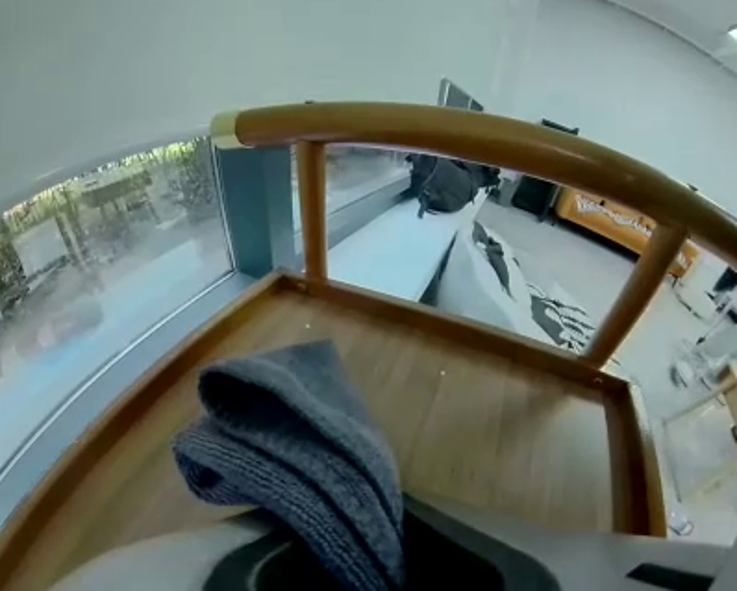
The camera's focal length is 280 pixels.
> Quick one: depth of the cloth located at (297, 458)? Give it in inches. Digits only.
2.8
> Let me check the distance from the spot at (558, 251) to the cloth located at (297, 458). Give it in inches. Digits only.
106.1
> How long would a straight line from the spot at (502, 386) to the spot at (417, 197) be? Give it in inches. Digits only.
49.7
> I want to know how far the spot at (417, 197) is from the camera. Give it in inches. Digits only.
51.3
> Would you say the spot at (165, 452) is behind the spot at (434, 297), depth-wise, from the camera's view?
No
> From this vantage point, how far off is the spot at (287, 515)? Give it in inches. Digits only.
2.4
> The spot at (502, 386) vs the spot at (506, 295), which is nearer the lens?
spot at (502, 386)
